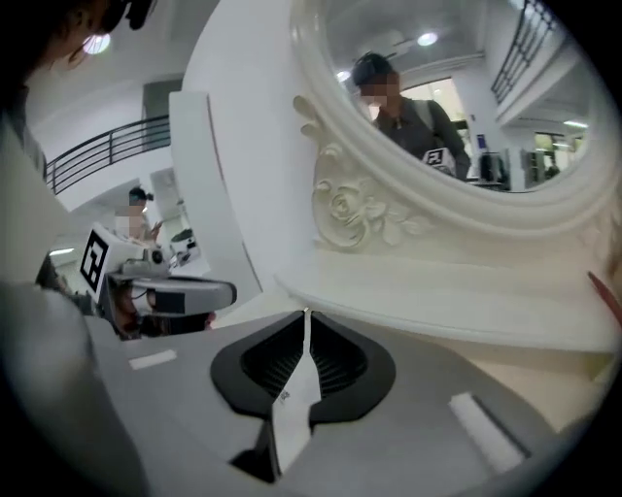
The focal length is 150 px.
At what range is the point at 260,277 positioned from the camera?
2.975 ft

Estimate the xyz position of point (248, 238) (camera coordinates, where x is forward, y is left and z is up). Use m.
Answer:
(0.801, 0.347, 0.033)

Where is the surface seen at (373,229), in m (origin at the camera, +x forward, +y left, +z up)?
(0.233, -0.107, 0.024)

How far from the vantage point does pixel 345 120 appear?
6.88 inches

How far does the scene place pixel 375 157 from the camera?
0.571 ft

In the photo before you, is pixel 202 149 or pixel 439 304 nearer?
pixel 439 304

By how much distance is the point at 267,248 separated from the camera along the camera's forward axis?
65.5 cm

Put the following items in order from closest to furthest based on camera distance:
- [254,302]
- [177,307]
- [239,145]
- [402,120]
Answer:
1. [177,307]
2. [402,120]
3. [254,302]
4. [239,145]

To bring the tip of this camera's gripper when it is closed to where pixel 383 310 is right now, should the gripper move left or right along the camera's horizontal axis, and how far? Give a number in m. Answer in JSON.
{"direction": "right", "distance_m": 0.085}

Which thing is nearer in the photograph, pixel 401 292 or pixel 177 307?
pixel 177 307

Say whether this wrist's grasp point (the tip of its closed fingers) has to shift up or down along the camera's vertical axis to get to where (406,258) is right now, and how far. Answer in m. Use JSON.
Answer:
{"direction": "up", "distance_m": 0.030}

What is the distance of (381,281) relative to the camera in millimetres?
188

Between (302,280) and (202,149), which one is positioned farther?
(202,149)

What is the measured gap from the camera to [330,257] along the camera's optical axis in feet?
1.01

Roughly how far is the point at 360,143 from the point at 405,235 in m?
0.15

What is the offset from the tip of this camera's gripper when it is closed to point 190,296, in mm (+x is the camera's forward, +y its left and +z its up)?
(2, 102, 5)

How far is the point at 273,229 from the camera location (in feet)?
1.81

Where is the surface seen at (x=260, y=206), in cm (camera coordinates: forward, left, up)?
(55.5, 19.1, 15.0)

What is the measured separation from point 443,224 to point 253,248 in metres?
0.82

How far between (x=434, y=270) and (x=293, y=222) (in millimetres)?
366

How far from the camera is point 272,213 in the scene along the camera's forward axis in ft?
1.68

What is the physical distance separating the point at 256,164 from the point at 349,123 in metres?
0.41

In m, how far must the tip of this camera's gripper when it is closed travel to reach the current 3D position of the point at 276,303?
0.27

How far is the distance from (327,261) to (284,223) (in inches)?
9.63

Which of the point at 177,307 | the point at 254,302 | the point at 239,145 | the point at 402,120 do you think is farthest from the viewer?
the point at 239,145

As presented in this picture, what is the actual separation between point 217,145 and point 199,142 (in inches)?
4.37

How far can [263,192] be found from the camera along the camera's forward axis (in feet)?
1.65
